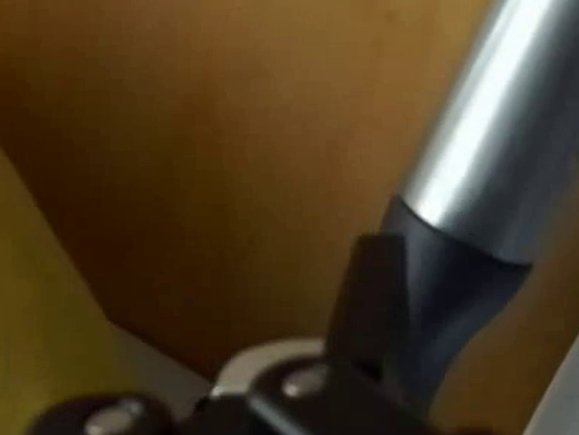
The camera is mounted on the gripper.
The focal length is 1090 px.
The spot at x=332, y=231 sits 205 millimetres from the camera.
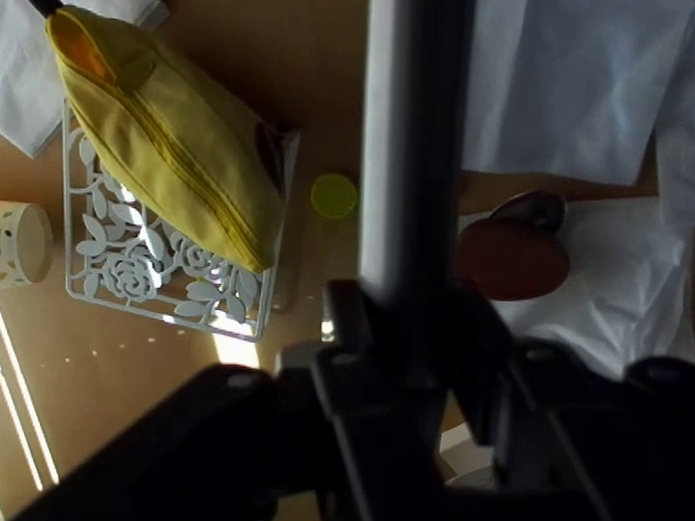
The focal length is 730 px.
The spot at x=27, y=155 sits 529 millimetres from the camera.
